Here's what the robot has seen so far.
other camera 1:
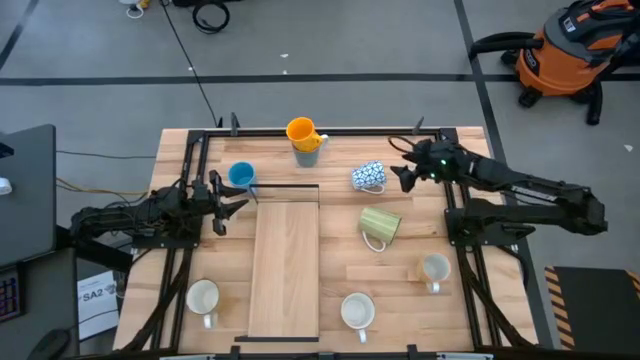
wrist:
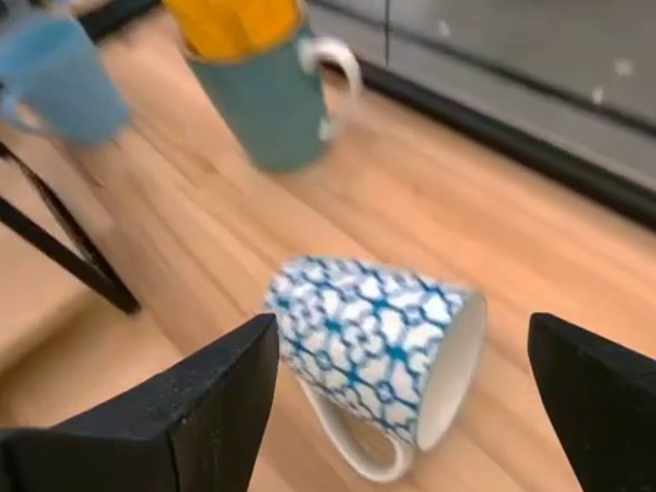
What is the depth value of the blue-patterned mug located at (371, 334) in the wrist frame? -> approx. 20.4 cm
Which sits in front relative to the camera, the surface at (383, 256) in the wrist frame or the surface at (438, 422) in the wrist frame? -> the surface at (438, 422) in the wrist frame
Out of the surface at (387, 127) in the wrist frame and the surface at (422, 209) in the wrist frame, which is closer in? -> the surface at (422, 209) in the wrist frame
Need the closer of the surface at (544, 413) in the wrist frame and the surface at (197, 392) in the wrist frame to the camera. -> the surface at (197, 392) in the wrist frame
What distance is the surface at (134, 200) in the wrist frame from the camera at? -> approx. 42.8 cm
